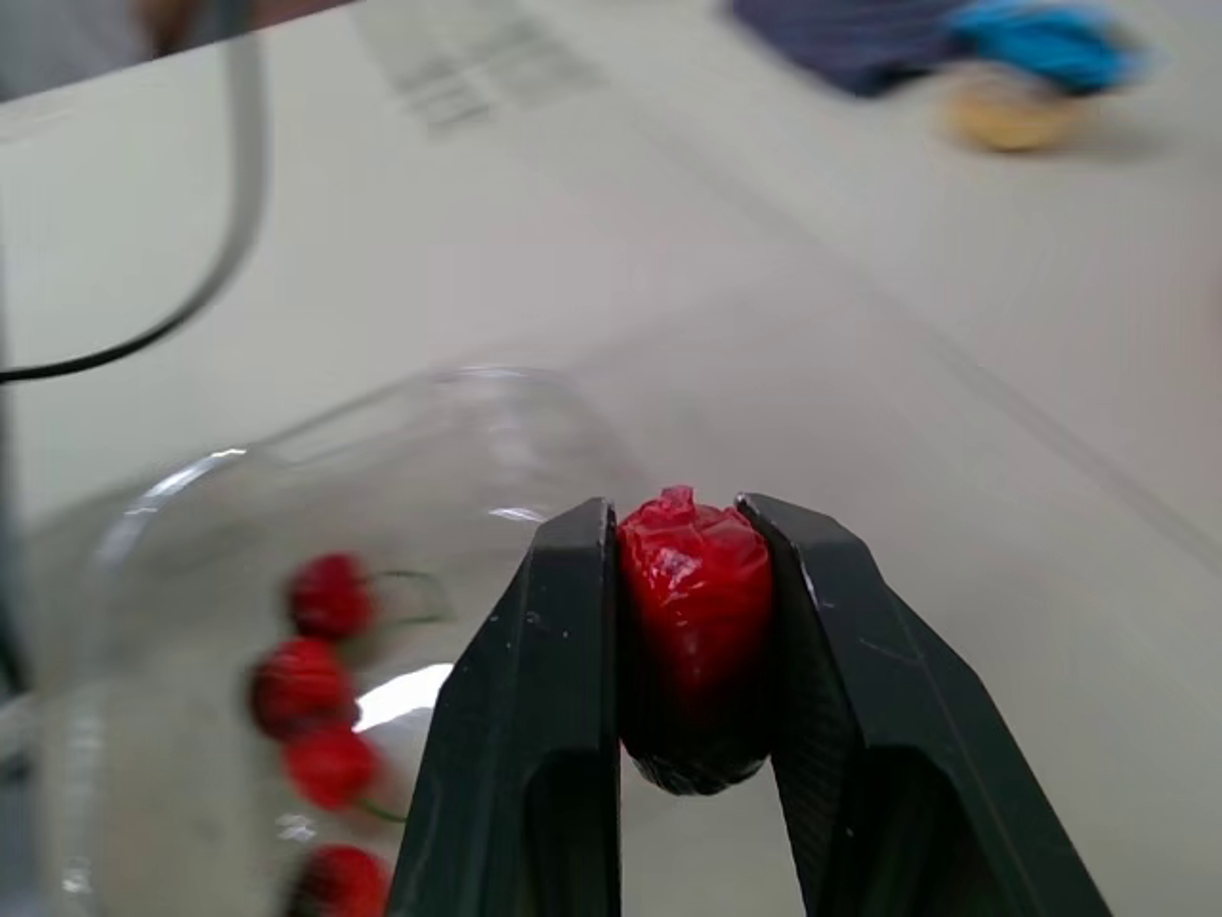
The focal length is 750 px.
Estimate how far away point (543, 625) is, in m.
0.066
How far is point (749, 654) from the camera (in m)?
0.075
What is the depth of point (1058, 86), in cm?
38.6
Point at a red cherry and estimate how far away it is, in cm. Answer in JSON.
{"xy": [329, 597], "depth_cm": 25.4}
